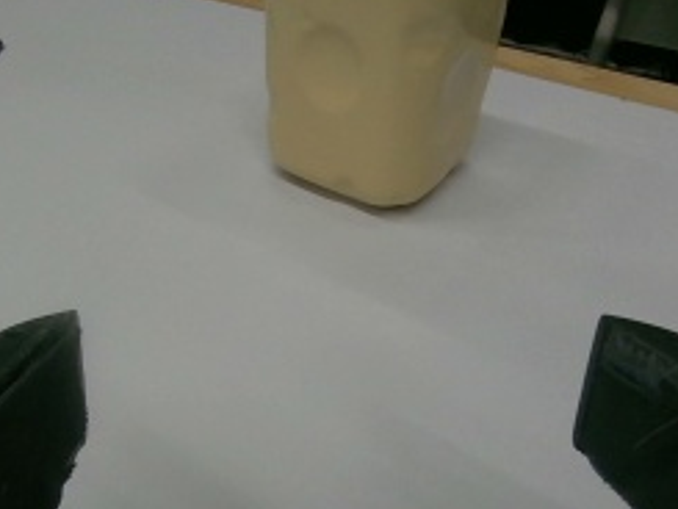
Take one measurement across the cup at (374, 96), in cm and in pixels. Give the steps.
Actual span ≈ 9.4 cm
Edge pixels: (269, 96), (482, 96)
Apparent span = 482 − 269 = 213 px
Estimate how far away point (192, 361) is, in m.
0.211
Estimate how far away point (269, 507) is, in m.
0.171
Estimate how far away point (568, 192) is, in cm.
28.6
